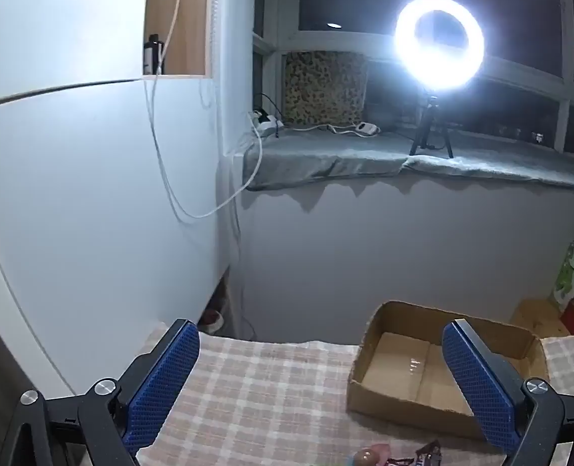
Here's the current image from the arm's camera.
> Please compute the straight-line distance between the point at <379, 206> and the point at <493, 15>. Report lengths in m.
about 1.330 m
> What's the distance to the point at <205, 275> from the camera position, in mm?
about 732 mm
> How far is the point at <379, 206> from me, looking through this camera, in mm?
about 770 mm
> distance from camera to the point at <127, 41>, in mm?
about 341 mm
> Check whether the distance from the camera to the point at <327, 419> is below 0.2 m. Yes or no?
no
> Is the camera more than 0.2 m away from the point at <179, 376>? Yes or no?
no
